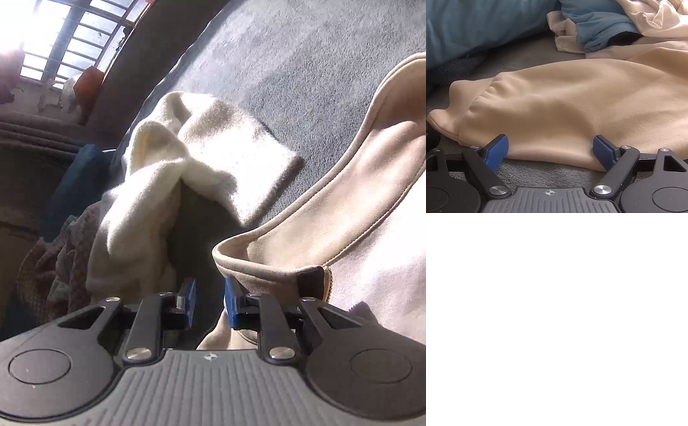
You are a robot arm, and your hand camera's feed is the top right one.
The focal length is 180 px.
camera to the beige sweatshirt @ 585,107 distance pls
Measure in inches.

6.8

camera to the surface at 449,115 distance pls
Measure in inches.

7.4

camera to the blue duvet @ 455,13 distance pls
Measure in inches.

8.6

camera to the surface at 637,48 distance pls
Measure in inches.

9.2

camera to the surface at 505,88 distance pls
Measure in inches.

8.0

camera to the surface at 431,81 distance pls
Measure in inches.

10.9

